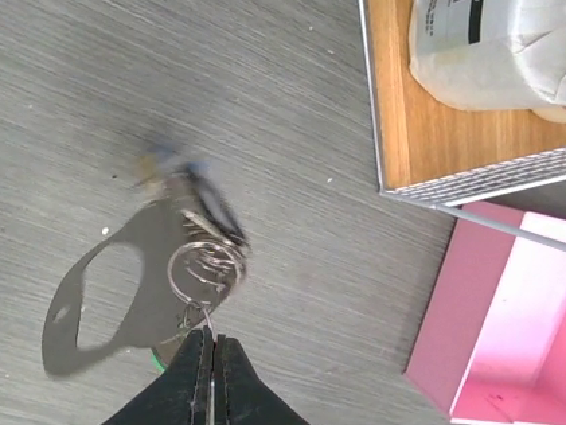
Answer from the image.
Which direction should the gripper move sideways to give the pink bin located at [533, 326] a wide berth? left
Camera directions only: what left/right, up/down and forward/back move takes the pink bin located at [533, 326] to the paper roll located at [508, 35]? left by 13.4 centimeters / up by 17.0 centimeters / back by 20.5 centimeters
